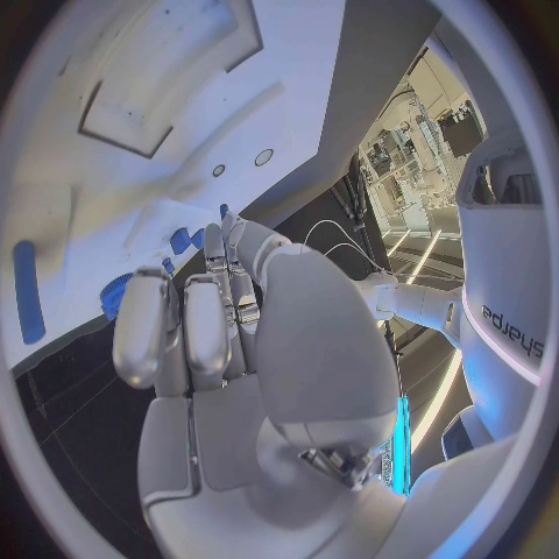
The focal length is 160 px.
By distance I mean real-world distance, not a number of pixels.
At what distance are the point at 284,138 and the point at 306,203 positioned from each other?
49.6 centimetres

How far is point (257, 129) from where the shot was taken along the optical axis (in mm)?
108

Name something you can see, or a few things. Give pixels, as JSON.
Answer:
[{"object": "blue cylinder", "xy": [27, 292]}, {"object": "board", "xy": [140, 175]}]

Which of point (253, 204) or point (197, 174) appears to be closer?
point (197, 174)

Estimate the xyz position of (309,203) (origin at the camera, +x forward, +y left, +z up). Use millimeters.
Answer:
(624, -148, 252)

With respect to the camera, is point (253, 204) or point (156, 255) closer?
point (156, 255)

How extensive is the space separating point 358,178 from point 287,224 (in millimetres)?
339

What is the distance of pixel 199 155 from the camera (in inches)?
3.72

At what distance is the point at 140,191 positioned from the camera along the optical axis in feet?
0.266

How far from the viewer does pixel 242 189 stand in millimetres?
185

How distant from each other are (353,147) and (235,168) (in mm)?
312

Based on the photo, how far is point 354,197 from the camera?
0.619 m

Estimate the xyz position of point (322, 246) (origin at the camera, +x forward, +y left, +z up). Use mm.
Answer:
(639, -202, 107)

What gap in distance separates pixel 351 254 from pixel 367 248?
0.077m

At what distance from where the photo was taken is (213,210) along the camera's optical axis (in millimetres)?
182

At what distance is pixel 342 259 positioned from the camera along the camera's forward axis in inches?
25.27

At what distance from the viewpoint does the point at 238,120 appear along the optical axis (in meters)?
0.086

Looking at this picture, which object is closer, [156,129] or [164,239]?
[156,129]
